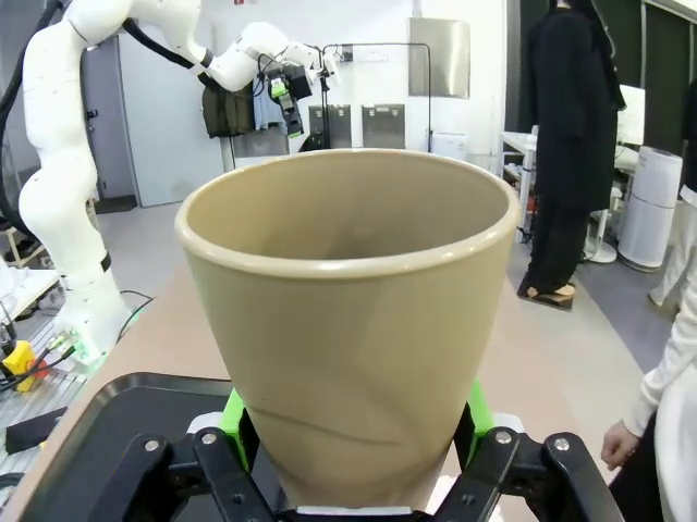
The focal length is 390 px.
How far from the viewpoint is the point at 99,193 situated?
433.1 cm

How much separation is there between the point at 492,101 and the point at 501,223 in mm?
4087

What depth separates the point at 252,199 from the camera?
0.114 m

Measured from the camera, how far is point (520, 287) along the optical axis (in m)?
2.201

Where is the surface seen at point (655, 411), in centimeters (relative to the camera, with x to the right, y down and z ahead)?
(44.3, 20.3, 42.6)

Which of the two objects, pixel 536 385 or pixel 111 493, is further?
pixel 536 385

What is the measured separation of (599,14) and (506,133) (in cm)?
168.5

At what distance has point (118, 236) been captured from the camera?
10.739ft

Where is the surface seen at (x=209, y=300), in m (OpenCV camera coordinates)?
(-0.029, 0.006, 0.076)

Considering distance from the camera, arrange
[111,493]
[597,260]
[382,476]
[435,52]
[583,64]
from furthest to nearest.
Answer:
[435,52] → [597,260] → [583,64] → [382,476] → [111,493]

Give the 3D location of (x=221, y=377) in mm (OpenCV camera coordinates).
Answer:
(-156, 127, 447)

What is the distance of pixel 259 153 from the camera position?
3880mm

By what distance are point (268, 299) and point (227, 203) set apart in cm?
5.2

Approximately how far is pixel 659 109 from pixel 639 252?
2488 millimetres

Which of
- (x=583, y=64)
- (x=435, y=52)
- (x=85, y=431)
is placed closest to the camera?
(x=85, y=431)

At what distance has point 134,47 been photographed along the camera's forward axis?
3193mm

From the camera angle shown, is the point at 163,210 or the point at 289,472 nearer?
the point at 289,472

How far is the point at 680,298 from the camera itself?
1.892 metres

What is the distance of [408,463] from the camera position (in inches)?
3.86

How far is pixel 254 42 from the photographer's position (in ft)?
2.400

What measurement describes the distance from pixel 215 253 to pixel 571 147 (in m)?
1.961

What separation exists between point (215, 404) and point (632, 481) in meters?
0.576

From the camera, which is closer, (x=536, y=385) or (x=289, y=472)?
(x=289, y=472)
